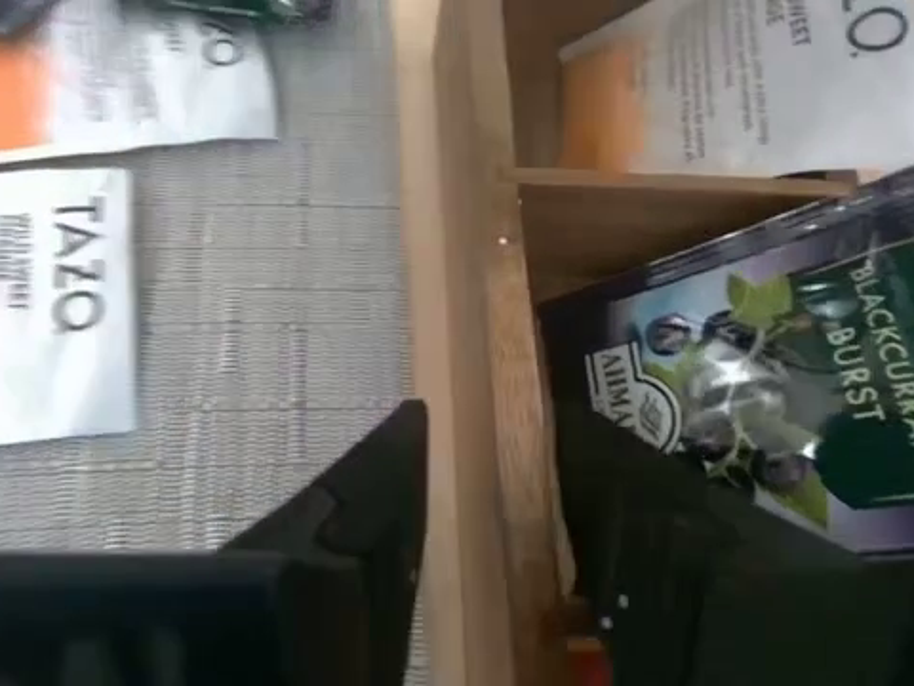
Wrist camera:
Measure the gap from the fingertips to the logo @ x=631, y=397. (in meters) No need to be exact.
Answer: Around 0.03 m
